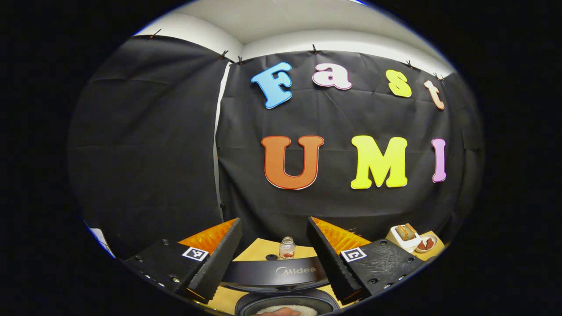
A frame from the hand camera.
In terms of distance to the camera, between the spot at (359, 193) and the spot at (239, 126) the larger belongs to the spot at (239, 126).
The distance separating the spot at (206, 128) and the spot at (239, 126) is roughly 196 mm.
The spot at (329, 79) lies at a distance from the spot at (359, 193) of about 701 mm.
